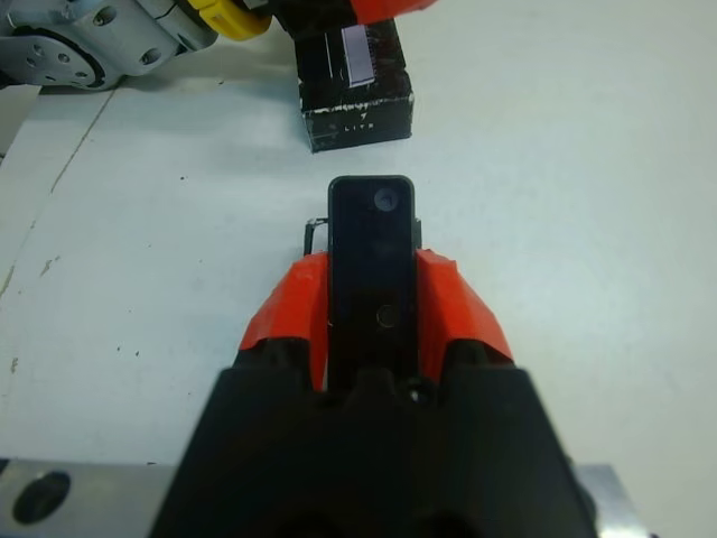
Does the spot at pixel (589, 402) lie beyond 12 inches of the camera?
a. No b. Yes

a

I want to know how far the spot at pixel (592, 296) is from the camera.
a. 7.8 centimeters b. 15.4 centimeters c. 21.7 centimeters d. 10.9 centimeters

b

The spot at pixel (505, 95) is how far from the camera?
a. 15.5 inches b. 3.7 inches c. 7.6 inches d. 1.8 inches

c

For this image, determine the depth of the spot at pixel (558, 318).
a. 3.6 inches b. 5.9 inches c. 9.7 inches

b

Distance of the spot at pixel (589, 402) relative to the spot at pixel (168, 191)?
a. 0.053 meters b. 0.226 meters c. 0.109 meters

b

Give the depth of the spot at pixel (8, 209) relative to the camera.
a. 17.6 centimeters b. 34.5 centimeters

a

